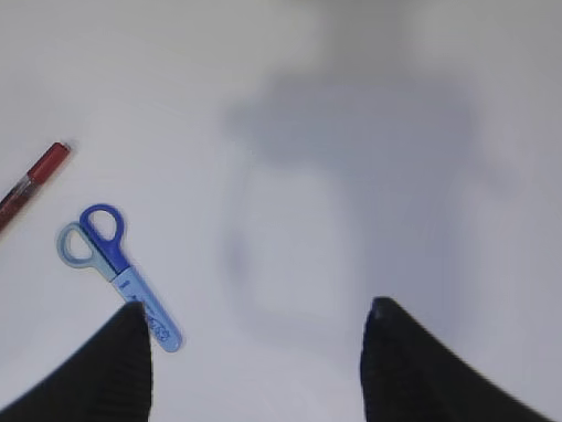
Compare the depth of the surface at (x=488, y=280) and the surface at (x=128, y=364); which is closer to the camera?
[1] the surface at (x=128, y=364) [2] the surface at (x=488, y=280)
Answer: [1]
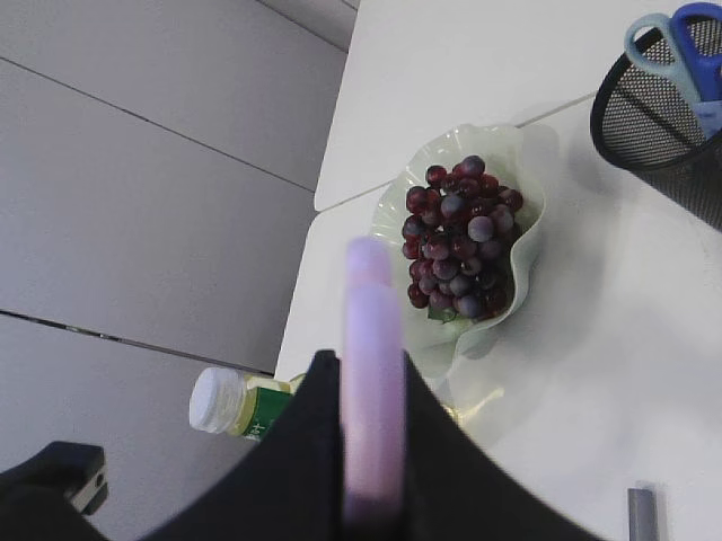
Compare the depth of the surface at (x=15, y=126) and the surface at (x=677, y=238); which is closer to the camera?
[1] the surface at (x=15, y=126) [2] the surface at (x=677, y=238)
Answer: [2]
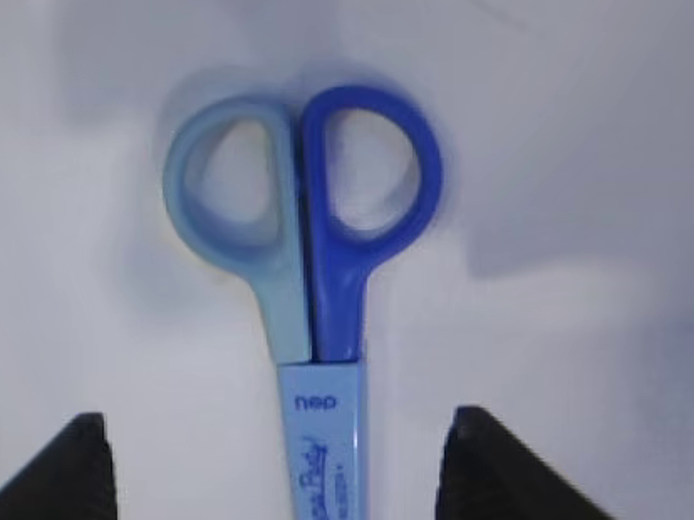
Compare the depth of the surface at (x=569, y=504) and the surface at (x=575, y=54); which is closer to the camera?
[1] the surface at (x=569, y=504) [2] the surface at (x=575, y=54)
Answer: [1]
